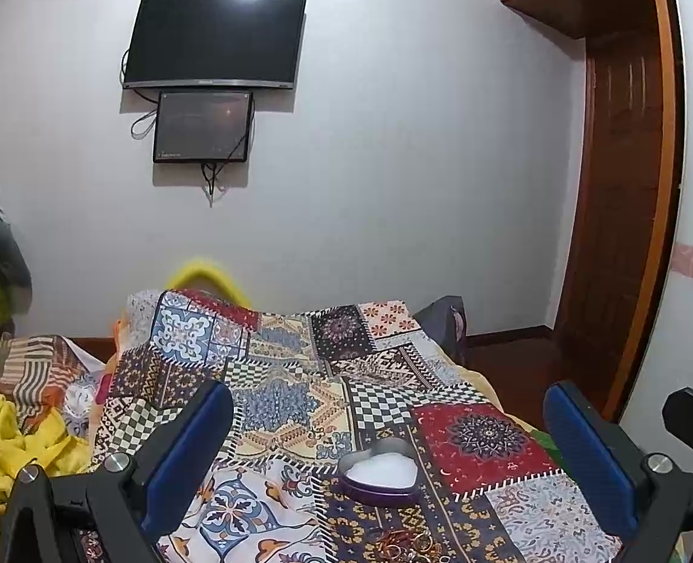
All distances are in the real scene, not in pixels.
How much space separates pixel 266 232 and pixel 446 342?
928mm

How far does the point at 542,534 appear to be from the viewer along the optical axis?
0.913 ft

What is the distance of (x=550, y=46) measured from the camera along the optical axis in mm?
1648

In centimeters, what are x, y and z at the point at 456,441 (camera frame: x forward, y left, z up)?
(46.3, -14.7, -22.3)

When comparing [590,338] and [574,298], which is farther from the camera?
[574,298]

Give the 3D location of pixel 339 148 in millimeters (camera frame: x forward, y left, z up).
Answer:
(1541, 40, 576)

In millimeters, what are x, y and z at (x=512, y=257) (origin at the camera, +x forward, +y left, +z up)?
(1976, -944, 141)

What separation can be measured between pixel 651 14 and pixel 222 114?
6.833ft

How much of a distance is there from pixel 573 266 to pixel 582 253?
0.382 feet

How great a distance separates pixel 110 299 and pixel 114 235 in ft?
0.953

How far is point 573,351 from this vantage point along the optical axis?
191.4 cm

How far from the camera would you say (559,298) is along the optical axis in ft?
6.876

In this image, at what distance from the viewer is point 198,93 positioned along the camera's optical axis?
1248mm

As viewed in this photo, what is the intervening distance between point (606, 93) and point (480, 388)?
1.930 metres

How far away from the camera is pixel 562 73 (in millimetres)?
1721

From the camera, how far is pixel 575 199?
6.279 ft

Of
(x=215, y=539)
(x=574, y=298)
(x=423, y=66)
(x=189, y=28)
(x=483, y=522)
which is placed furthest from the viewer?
(x=574, y=298)

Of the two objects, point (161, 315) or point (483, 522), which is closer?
point (483, 522)

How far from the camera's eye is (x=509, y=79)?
5.408 feet

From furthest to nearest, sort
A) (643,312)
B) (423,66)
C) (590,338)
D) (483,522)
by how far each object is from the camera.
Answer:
(590,338) → (423,66) → (643,312) → (483,522)

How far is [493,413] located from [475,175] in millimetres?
1502

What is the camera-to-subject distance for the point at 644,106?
4.150 feet
